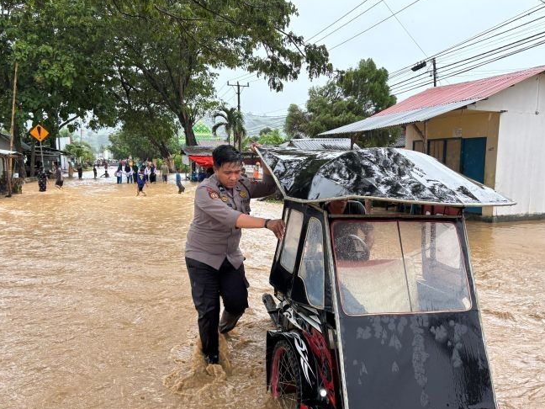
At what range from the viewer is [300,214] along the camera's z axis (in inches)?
121

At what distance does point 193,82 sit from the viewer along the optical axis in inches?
1187

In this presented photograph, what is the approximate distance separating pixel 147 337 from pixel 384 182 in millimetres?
3519

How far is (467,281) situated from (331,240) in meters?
0.88

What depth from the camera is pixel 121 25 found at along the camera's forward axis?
22586 millimetres

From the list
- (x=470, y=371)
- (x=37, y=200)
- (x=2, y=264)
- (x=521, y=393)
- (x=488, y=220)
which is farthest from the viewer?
(x=37, y=200)

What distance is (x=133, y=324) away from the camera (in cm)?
529

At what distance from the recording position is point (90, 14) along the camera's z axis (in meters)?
23.1

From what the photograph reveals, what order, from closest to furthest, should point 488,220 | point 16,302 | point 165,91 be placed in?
1. point 16,302
2. point 488,220
3. point 165,91

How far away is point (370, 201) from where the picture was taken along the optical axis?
292 cm

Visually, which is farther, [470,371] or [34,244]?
[34,244]

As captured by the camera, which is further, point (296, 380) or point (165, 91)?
point (165, 91)

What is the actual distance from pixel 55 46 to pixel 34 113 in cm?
385

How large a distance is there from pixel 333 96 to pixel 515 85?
21.2 m

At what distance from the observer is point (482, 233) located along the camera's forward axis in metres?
10.9

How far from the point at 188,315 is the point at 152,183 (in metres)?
25.8

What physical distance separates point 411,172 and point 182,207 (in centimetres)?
1524

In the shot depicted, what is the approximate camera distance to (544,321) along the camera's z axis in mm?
5125

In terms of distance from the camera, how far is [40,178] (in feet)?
73.7

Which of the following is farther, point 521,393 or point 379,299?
point 521,393

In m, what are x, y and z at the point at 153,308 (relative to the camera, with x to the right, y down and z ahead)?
(-1.54, 1.35, 5.82)

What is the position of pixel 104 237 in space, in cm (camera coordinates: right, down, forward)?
(-399, 79, 1079)

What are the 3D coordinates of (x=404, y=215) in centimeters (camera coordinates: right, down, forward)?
(81, 7, 266)
